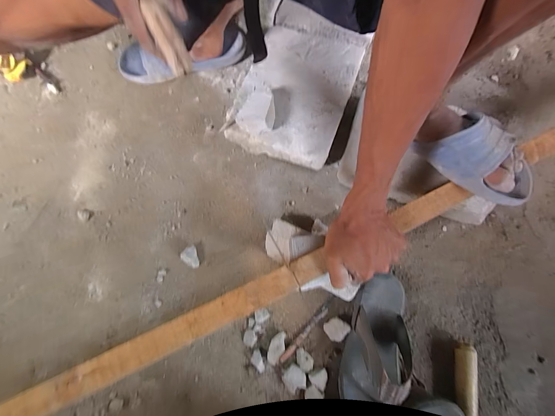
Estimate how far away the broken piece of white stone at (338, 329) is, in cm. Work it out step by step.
Endpoints: (324, 323), (344, 338)
True size ~ 4.7 cm
Size in the image = sqrt((344 - 324)**2 + (338 - 323)**2) = 25 px
Focal length ~ 280 px
Distance = focal length * true size / size in the image = 280 * 4.7 / 25 = 52.6 cm
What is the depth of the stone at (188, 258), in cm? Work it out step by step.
Endpoints: (188, 246), (194, 268)
True size ~ 4.4 cm
Size in the image = sqrt((194 - 188)**2 + (268 - 246)**2) = 23 px
Distance = focal length * true size / size in the image = 280 * 4.4 / 23 = 53.6 cm
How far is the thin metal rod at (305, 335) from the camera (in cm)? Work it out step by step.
Endpoints: (326, 307), (279, 363)
True size ~ 13.5 cm
Size in the image = sqrt((326 - 279)**2 + (363 - 307)**2) = 73 px
Distance = focal length * true size / size in the image = 280 * 13.5 / 73 = 51.8 cm
